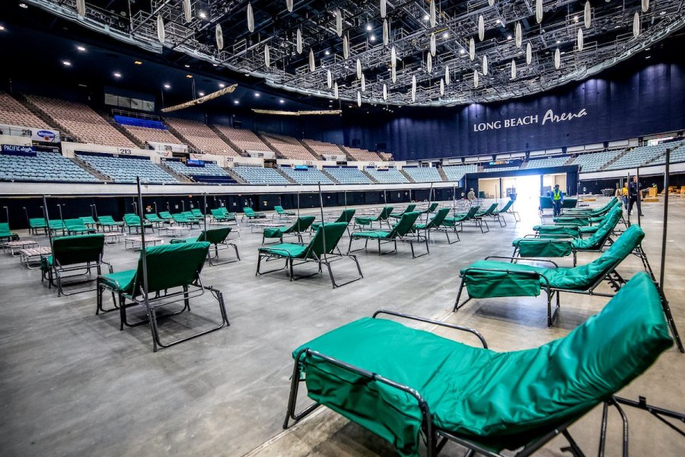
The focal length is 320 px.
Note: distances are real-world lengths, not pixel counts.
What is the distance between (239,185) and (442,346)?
1971 centimetres

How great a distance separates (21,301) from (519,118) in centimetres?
3393

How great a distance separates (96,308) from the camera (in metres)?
3.49

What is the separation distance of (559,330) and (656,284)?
810 millimetres

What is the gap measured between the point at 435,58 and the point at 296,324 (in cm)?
2107

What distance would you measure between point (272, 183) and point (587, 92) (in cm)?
2571

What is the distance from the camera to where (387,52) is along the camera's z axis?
17.5 m

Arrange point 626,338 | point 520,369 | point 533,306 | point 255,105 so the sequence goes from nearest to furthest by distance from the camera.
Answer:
point 626,338, point 520,369, point 533,306, point 255,105

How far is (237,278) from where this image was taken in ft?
15.4

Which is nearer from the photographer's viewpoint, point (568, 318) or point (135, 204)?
point (568, 318)

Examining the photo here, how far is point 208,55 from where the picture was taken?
1641 cm

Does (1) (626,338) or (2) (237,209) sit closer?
(1) (626,338)

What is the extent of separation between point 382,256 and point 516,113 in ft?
97.8

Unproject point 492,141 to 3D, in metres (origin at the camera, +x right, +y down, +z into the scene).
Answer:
(14.32, -8.34, 30.67)

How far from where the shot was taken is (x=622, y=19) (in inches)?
575

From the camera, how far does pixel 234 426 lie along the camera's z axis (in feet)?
5.16

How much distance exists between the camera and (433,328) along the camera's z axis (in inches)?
103

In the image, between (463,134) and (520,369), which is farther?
(463,134)

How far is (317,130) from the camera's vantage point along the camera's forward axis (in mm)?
35906

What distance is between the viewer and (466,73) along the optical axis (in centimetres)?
2362

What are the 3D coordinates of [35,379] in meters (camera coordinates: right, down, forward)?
(-1.98, 0.98, 2.07)

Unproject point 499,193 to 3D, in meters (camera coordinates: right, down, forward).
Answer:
(15.83, -3.49, 32.28)

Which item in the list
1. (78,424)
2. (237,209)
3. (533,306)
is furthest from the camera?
(237,209)
